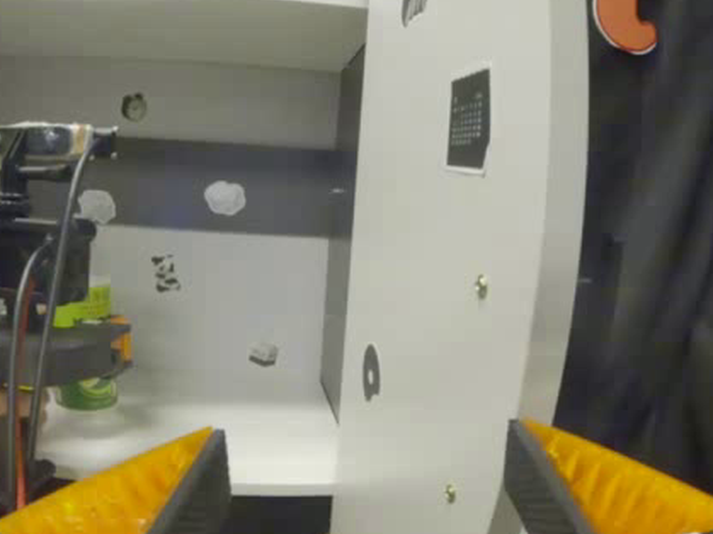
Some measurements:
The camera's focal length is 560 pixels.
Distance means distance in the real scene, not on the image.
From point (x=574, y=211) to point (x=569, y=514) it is 9.2 cm.
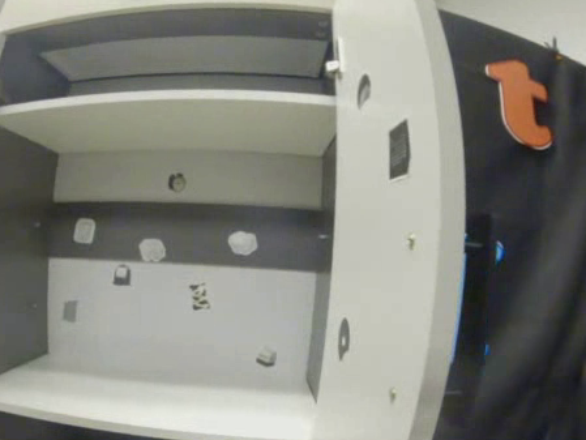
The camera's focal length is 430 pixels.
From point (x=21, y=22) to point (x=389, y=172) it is 57.0 cm.
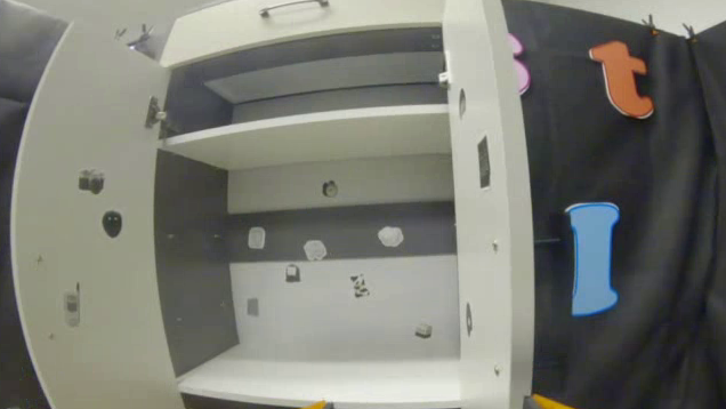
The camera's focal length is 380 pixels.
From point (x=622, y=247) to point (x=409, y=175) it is 57.6 cm.
